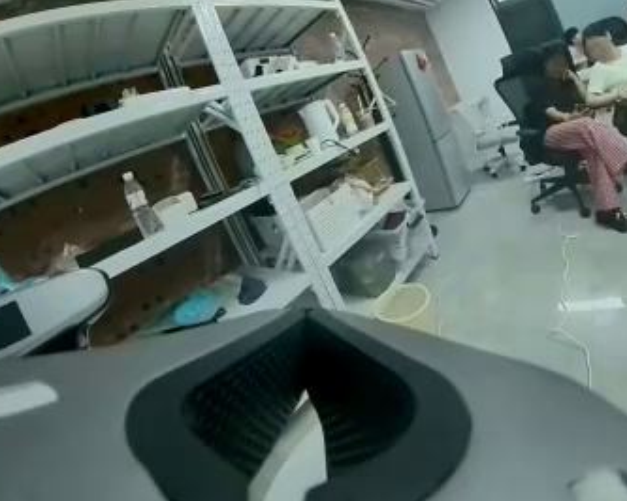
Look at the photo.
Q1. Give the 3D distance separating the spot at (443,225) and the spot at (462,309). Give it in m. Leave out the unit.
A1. 1.04

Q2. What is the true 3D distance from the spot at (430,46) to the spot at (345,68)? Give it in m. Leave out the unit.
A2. 3.47

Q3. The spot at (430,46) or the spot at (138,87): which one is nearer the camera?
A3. spot at (138,87)

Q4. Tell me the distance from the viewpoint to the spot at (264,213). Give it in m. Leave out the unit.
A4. 1.54

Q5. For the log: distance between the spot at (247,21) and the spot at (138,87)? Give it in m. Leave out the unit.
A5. 0.70

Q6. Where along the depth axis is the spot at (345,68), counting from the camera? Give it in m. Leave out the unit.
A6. 1.34

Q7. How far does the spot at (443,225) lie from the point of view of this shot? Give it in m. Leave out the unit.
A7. 2.26

